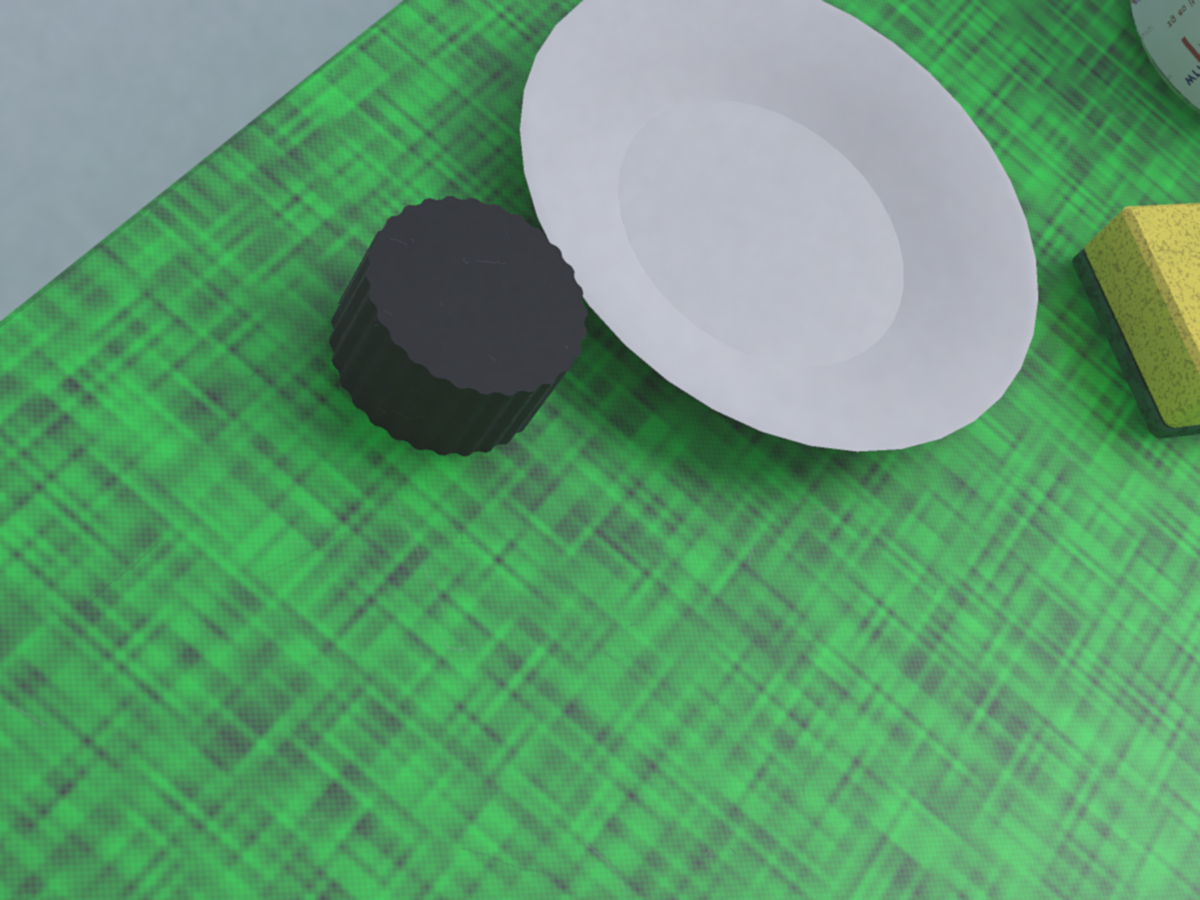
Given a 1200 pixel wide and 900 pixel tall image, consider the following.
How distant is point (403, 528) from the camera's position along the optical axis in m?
0.524

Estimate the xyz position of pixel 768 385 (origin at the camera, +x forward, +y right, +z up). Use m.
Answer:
(0.579, 0.046, 0.017)

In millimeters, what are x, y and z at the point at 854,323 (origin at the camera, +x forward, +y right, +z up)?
(612, 73, 36)

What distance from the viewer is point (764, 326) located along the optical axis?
0.598m

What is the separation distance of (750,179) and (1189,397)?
5.66 inches

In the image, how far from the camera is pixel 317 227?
0.558 m

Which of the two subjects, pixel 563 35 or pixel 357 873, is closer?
pixel 357 873

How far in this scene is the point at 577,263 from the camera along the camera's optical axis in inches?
22.13

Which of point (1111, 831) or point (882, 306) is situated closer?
point (1111, 831)

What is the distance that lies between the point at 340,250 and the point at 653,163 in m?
0.103

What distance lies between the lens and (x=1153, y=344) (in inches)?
25.13

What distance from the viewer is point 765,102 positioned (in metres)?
0.641

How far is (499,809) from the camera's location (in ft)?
1.630

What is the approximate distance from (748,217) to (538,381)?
0.396ft

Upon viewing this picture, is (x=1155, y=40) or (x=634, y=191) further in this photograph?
(x=1155, y=40)

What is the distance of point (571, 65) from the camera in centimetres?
59.9

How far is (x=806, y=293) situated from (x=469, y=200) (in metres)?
0.116
